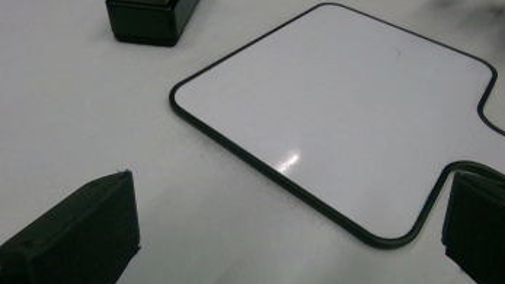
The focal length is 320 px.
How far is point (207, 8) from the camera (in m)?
0.284
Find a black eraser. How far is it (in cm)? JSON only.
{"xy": [149, 10], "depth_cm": 21.7}
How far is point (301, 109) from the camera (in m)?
0.193
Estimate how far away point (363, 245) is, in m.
0.139
